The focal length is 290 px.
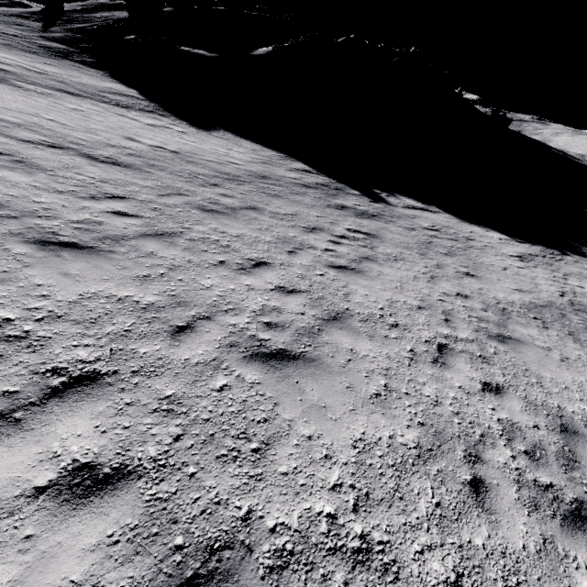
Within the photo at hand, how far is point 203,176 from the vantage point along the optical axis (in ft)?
37.3

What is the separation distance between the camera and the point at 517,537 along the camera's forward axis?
9.95ft

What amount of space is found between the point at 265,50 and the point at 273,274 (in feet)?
137

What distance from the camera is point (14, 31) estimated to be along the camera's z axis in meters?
33.1

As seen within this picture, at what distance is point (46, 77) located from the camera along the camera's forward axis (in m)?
20.7

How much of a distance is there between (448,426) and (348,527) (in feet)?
7.23

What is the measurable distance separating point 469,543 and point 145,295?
16.1 ft

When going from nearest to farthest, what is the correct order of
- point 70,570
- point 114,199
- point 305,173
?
point 70,570
point 114,199
point 305,173

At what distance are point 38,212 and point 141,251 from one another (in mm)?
2175

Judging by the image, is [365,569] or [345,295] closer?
[365,569]

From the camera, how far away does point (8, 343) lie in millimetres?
3178

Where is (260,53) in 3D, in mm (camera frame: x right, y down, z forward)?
(-4003, -28678, 35094)

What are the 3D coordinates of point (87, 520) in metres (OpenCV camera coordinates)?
(-1.53, 1.68, 2.18)

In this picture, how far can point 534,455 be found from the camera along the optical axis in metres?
4.09

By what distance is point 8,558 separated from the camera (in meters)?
1.91

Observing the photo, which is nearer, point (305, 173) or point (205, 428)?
point (205, 428)

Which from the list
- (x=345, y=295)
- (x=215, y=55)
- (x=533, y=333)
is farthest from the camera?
(x=215, y=55)

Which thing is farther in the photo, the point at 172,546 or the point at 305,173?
the point at 305,173

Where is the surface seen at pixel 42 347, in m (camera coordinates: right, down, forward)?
(-2.79, 0.60, 3.26)

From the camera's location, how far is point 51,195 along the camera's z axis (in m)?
6.36

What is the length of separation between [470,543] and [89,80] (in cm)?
3520

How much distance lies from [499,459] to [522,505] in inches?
22.0

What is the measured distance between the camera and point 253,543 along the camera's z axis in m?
2.35
